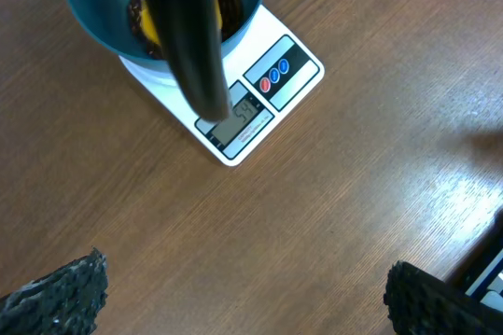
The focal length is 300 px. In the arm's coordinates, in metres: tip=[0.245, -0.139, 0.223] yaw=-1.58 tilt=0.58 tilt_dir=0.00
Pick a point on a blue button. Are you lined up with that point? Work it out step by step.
Blue button: pixel (283, 64)
Where the gripper would land: (251, 226)
Offset right in the image ≈ 0.033 m
Offset up in the image ≈ 0.172 m
Image right, in the arm's axes = (cos(yaw), sin(yaw)) = (cos(-1.58), sin(-1.58)) = (-0.009, -1.000)
Image up, in the arm's axes = (-sin(yaw), cos(yaw)) = (1.000, -0.009)
Move = offset right · image right + offset up · image up = 0.033 · (-0.009, -1.000) + 0.172 · (1.000, -0.009) = (0.172, -0.035) m
New position = tip + move = (0.245, -0.139) + (0.172, -0.035) = (0.417, -0.174) m
Length of the move = √(0.172² + (-0.035)²) = 0.176 m
Lined up (within 0.02 m)? 0.176 ≥ 0.02, so no
